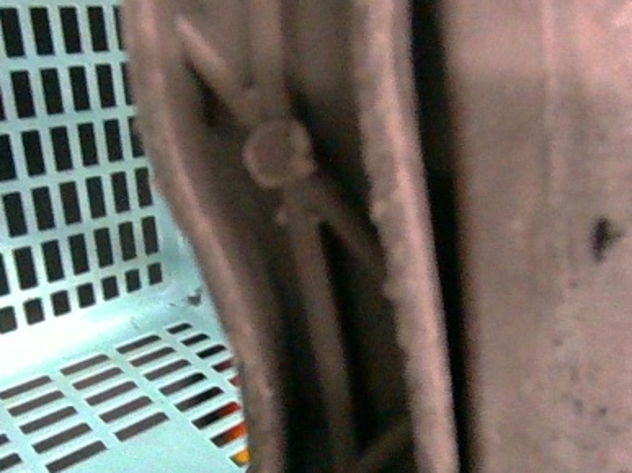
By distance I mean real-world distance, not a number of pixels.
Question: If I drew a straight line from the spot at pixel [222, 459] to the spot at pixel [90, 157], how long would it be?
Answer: 15.4 cm.

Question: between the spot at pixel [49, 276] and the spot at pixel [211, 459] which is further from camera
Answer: The spot at pixel [49, 276].

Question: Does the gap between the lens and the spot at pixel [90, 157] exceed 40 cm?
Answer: No.

